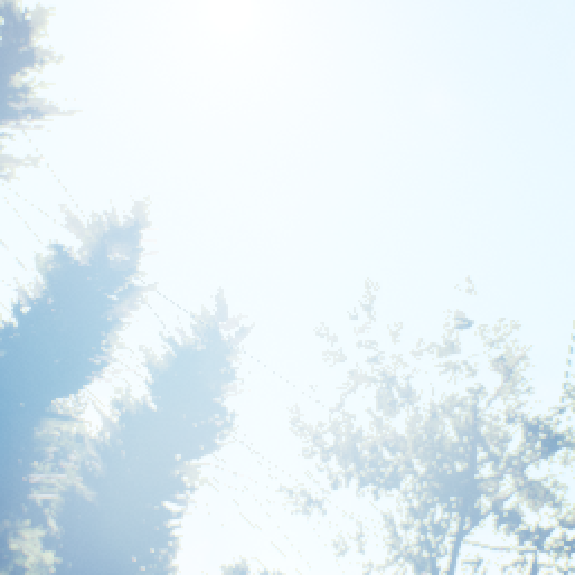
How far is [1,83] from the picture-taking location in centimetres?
1257

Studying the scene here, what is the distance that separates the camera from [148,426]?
1937cm

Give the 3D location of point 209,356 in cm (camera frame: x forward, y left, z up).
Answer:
(2079, 233, -202)

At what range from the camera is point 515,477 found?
3332 cm

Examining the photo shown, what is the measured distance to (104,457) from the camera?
64.2 feet

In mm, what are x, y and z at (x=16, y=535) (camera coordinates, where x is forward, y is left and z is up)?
(14817, 5716, -5213)

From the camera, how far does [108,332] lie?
15.9 meters

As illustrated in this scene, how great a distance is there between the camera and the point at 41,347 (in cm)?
1517

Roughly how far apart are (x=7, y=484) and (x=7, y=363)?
2.46 m

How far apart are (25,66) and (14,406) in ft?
23.1

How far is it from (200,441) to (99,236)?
7112 mm

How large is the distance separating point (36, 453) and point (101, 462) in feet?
17.5

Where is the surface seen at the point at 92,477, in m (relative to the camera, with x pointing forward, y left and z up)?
(19.03, 5.27, -5.10)

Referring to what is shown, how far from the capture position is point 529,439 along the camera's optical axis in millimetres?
32365

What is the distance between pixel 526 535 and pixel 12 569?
25.2 metres

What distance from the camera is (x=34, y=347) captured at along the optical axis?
15.9 metres

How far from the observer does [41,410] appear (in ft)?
50.9
